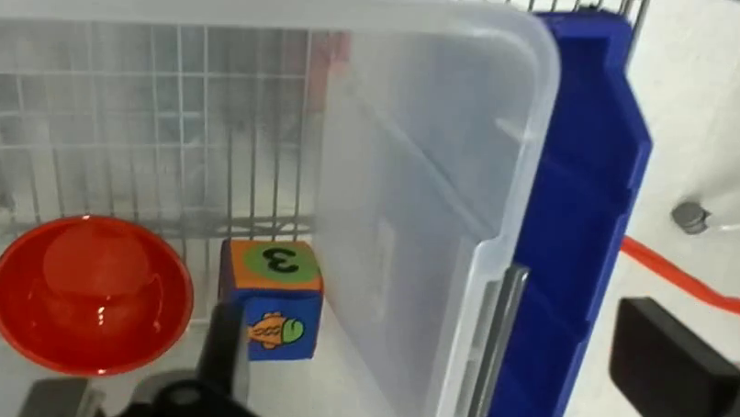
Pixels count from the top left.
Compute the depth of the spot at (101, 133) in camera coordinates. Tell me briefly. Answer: 52.0 cm, roughly.
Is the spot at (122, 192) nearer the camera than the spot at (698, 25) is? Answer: Yes
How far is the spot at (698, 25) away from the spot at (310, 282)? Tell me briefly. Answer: Estimated: 118.9 cm.
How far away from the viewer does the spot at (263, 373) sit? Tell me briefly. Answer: Approximately 55.4 cm.
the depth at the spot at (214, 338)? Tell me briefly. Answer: About 13.4 cm.
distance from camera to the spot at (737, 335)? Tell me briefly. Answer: 187.2 cm.
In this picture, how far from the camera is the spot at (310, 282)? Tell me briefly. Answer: About 53.6 cm from the camera.
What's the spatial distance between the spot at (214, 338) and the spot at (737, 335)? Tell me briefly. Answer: Approximately 203.6 cm.
